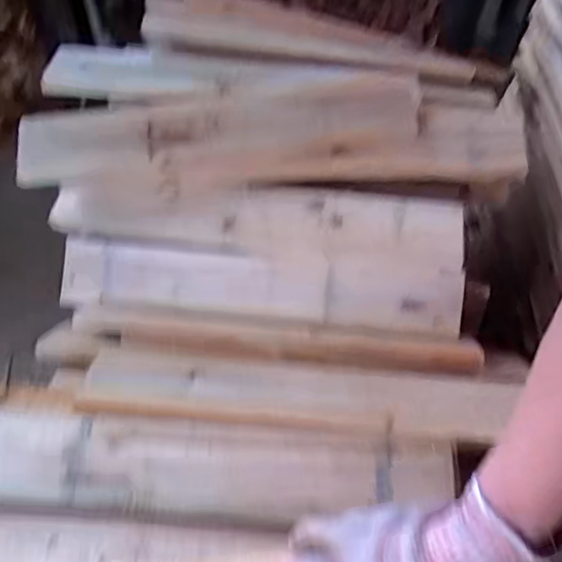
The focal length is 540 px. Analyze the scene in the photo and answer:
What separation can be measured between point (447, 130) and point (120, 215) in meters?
0.427

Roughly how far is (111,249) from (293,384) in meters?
0.283

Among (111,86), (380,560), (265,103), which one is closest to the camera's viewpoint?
(380,560)

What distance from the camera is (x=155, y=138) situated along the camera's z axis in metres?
0.668

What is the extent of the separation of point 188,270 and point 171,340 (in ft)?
0.293

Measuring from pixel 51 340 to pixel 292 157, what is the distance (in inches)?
14.57

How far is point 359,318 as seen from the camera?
657 millimetres

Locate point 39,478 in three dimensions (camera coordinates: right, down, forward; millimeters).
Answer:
(-227, 185, 508)

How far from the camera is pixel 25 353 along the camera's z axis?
7.358 ft

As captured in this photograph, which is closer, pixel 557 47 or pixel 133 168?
pixel 133 168

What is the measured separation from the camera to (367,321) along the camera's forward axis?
0.656 meters

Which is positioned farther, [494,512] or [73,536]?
[73,536]

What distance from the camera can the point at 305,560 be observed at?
1.275 feet

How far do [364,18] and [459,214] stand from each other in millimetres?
2379

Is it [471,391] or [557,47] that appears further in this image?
[557,47]

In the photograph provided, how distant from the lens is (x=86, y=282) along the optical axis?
70.4cm

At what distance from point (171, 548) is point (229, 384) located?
0.578ft

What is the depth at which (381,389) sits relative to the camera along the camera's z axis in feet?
1.917

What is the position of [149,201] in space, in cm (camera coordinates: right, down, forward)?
(-16.9, -10.3, 69.9)

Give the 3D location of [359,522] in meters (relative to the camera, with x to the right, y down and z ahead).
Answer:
(0.059, 0.180, 0.404)

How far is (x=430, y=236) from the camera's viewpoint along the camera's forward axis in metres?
0.617

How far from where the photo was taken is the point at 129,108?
0.711 m

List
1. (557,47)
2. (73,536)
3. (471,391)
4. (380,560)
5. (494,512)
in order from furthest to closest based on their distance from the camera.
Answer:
1. (557,47)
2. (471,391)
3. (73,536)
4. (380,560)
5. (494,512)
